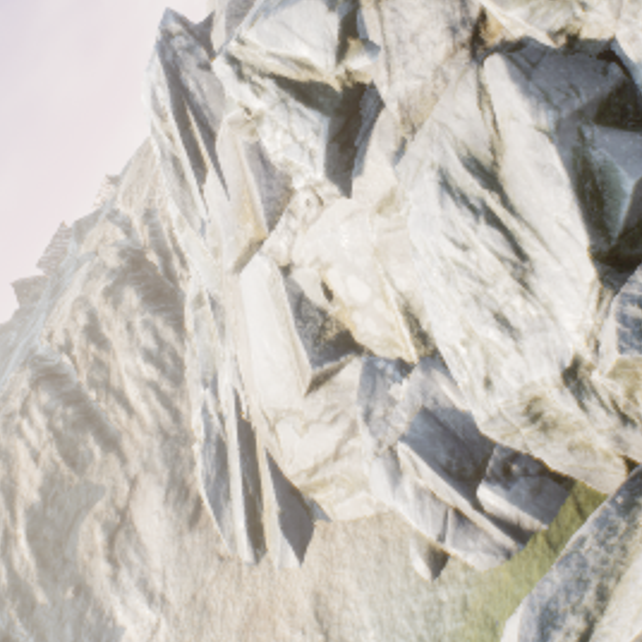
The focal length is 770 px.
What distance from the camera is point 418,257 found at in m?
14.3

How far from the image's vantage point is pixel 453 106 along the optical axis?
13724 millimetres

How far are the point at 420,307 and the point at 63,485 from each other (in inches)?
935

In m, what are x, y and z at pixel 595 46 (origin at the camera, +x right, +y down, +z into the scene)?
(4.07, -4.16, 11.40)

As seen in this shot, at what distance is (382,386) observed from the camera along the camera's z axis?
17.1 metres

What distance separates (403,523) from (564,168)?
31.7 feet

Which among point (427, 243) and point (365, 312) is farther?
point (365, 312)

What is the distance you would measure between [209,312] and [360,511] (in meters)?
10.6

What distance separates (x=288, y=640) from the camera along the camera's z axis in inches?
779

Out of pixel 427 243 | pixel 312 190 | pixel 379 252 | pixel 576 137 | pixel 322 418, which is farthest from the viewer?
pixel 322 418

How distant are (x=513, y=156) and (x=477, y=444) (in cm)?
565

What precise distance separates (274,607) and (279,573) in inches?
33.5

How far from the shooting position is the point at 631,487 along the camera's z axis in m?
11.7

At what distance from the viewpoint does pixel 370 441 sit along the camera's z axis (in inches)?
680

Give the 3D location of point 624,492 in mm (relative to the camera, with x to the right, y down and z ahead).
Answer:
(4261, 2341, 11708)

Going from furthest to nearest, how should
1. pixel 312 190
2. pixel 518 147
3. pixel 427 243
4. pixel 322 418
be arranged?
pixel 322 418 → pixel 312 190 → pixel 427 243 → pixel 518 147

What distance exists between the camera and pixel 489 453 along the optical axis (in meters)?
14.8

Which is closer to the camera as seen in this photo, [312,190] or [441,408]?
[441,408]

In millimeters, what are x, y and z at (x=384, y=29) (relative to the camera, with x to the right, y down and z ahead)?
(1234, -5815, 14727)

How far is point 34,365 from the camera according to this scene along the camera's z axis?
145 feet

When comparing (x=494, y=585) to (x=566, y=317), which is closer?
(x=566, y=317)

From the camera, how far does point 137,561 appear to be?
28.1 metres

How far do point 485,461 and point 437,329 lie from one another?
2.72 m
